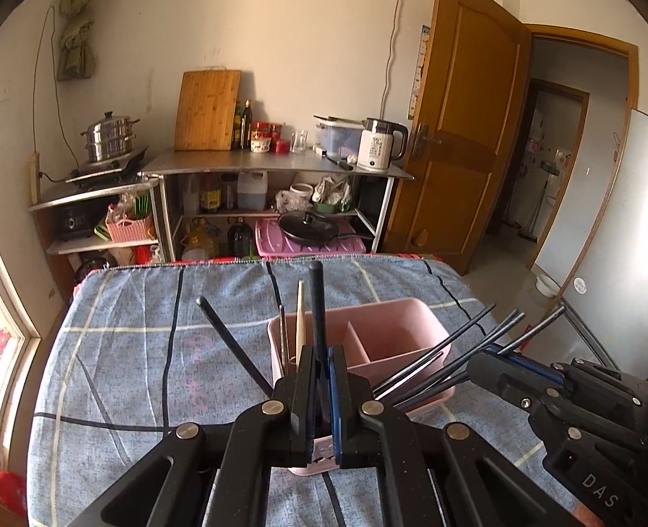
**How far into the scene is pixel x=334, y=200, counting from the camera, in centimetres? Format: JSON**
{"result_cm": 153}

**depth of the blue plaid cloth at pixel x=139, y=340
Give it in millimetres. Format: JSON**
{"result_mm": 314}

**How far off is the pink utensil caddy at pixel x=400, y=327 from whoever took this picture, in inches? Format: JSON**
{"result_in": 10}

